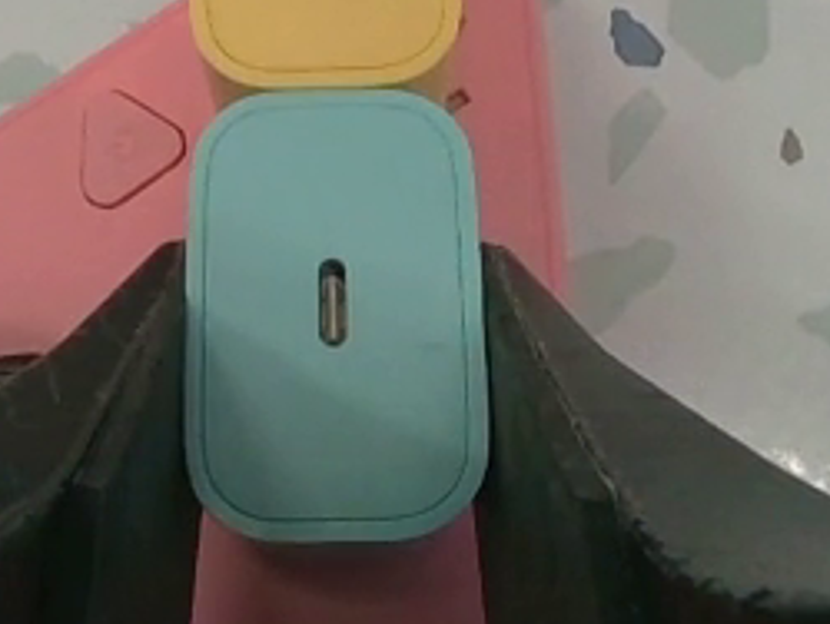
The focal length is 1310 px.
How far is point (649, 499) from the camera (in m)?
0.078
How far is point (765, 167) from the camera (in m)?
0.192
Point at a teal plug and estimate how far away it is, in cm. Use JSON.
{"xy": [340, 416], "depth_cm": 11.8}
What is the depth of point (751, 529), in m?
0.071
